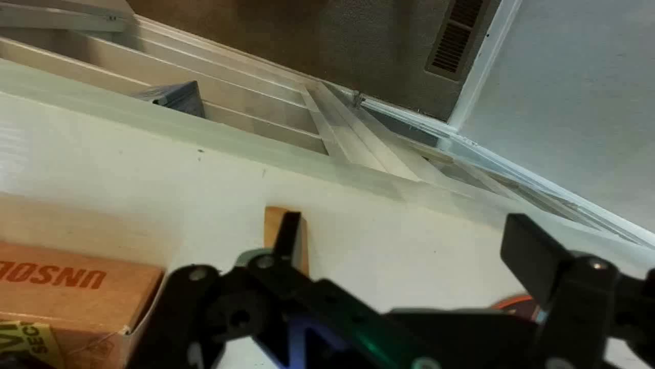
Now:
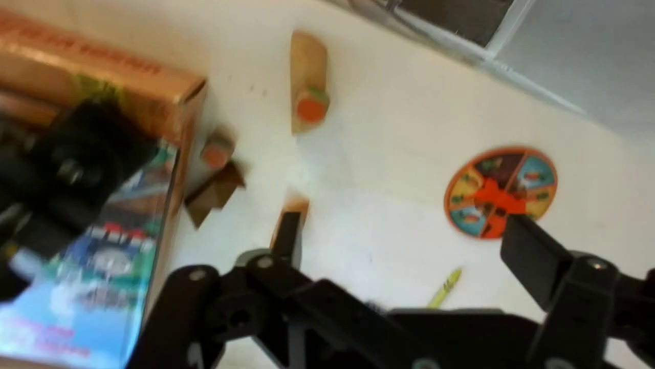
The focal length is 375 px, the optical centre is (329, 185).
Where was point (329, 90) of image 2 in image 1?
[311, 262]
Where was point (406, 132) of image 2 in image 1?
[404, 293]
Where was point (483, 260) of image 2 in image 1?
out of view
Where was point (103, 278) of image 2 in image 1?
out of view
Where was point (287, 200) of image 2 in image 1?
out of view
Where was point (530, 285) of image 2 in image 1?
on the gripper
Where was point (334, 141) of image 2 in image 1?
hidden
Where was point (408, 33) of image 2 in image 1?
[392, 189]
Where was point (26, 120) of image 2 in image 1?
out of view
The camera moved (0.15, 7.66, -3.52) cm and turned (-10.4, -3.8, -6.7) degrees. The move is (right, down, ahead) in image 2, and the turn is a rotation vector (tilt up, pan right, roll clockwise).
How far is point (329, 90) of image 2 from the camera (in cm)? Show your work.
Same point in image 1: (311, 262)
Lens distortion: small
Corrected for the turn = (311, 262) rotated by (10.4, 3.8, 6.7) degrees = (331, 192)
Parallax in y = 192 - 90 = 102 px
Pixels from centre = 192 - 185 = 7 px
Depth = (focal length * move down - pixels from centre * move ahead) / parallax = (375 * 7.66 - 7 * (-3.52)) / 102 = (2872.5 - (-24.64)) / 102 = 2897.14 / 102 = 28.4 cm
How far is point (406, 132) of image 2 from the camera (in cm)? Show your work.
Same point in image 1: (404, 293)
Lens distortion: small
Corrected for the turn = (404, 293) rotated by (10.4, 3.8, 6.7) degrees = (418, 232)
Parallax in y = 232 - 132 = 100 px
Pixels from centre = 232 - 185 = 47 px
Depth = (focal length * move down - pixels from centre * move ahead) / parallax = (375 * 7.66 - 47 * (-3.52)) / 100 = (2872.5 - (-165.44)) / 100 = 3037.94 / 100 = 30.4 cm
